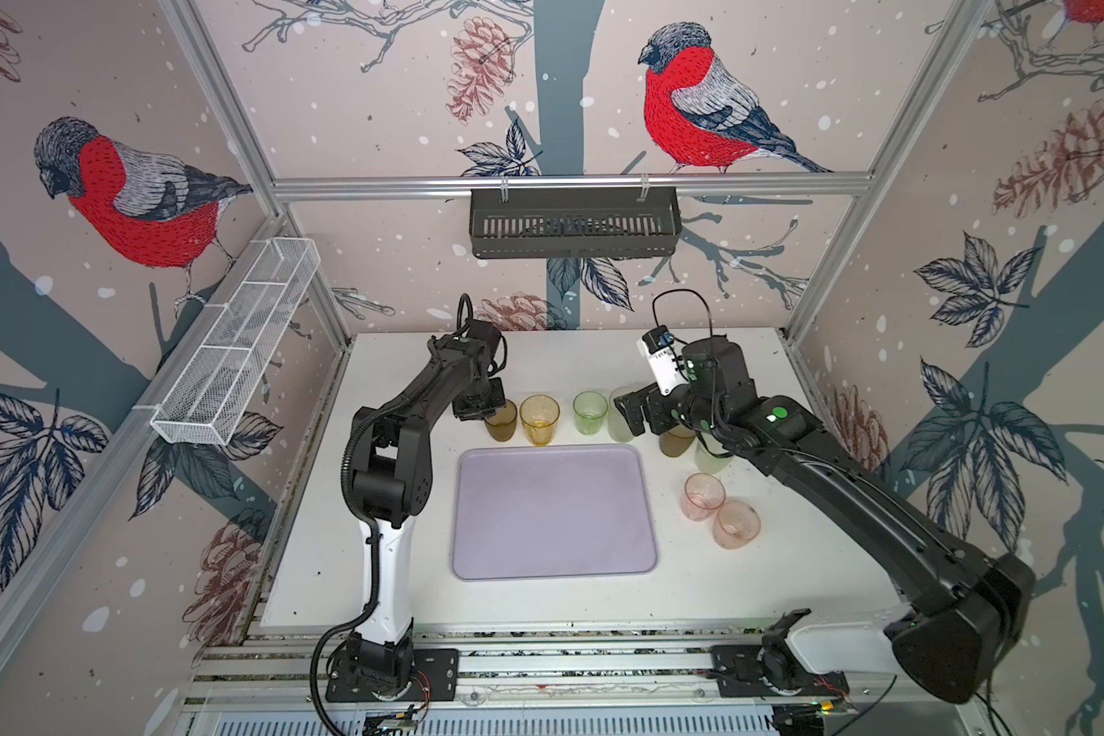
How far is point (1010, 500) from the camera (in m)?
0.674
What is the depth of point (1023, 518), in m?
0.658
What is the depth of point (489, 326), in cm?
83.9
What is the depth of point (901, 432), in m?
0.870
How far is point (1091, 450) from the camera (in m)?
0.569
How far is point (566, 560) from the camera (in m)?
0.862
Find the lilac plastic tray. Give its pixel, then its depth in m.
(560, 512), 0.911 m
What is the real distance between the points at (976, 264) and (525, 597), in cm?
89.4
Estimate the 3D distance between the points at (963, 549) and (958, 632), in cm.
7.5
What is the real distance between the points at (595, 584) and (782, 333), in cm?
84.0
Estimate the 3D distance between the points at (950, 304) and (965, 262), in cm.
6.8
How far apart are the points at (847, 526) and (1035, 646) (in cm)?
40.4
